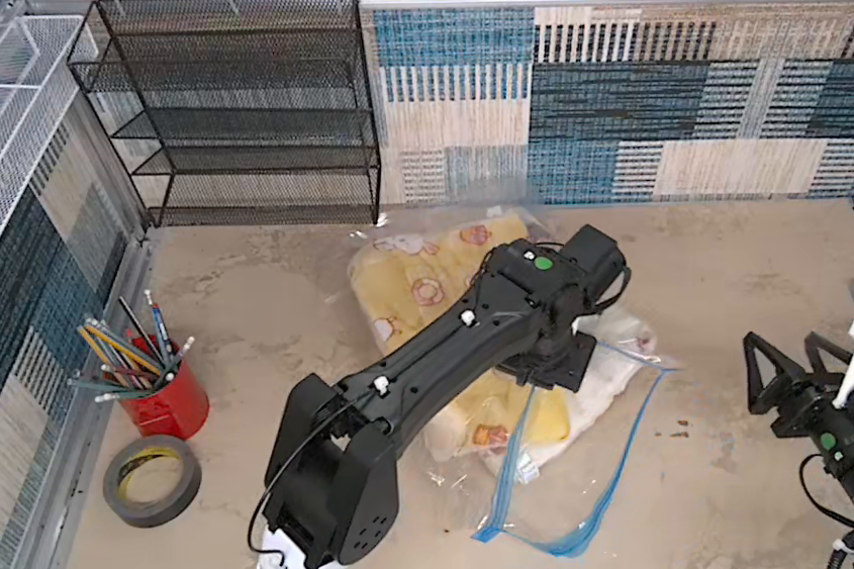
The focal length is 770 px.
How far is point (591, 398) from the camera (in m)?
0.96
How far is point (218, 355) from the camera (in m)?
1.07
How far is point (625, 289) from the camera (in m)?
0.78
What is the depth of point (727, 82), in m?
1.10
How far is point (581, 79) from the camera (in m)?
1.09
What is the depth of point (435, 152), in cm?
118.5
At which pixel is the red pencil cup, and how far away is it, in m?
(186, 407), 0.975 m
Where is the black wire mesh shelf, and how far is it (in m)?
(211, 104), 1.107 m
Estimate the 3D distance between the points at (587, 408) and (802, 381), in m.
0.32
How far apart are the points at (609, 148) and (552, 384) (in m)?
0.49
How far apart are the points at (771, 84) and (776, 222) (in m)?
0.23
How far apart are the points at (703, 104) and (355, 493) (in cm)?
83.7
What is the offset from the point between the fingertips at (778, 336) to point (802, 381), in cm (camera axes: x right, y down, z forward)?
-1.4, 3.5, -9.1
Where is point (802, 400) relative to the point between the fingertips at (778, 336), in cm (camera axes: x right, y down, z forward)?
-1.5, 5.2, -9.4
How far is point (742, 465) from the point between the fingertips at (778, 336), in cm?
23.8
